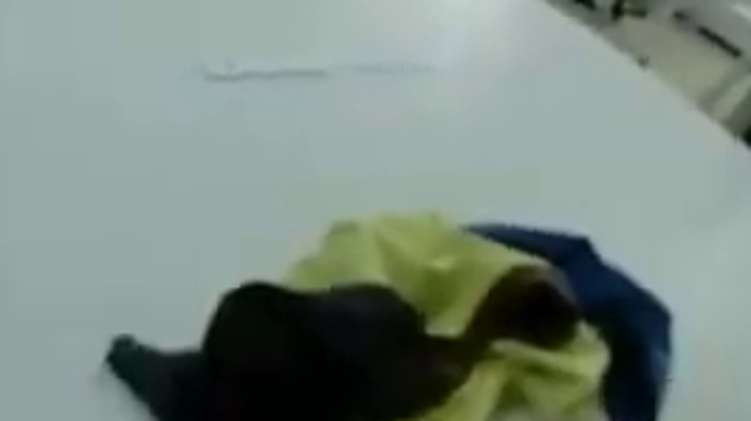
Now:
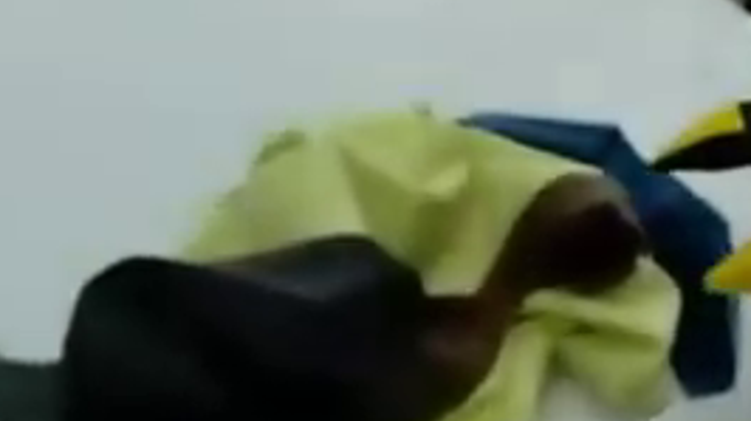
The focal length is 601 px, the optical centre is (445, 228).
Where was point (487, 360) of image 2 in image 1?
[461, 380]
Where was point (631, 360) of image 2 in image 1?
[570, 394]
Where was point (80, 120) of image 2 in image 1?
[196, 199]
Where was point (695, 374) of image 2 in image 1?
[622, 415]
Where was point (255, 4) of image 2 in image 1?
[326, 127]
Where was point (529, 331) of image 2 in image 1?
[492, 366]
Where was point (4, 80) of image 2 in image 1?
[134, 160]
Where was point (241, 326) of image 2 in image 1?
[318, 324]
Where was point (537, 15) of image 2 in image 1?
[547, 148]
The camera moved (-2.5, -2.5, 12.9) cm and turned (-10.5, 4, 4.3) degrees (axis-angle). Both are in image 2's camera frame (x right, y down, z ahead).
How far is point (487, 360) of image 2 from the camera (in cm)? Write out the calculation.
Same point in image 1: (461, 380)
Lens distortion: small
With the camera's turn undone = (461, 380) rotated by (10.5, -4, -4.3) degrees = (426, 267)
Disparity in y = 267 - 360 = -93 px
Pixels from centre = 267 - 228 = 39 px
Depth = (focal length * move down - pixels from centre * move ahead) / disparity = (601 * (-2.5) - 39 * 12.9) / (-93) = (-1502.5 - 503.1) / (-93) = -2005.6 / (-93) = 21.6 cm
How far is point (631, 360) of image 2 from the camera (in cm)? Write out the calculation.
Same point in image 1: (570, 394)
Lens distortion: too large to triangulate
Depth by eye ~ 24.0 cm
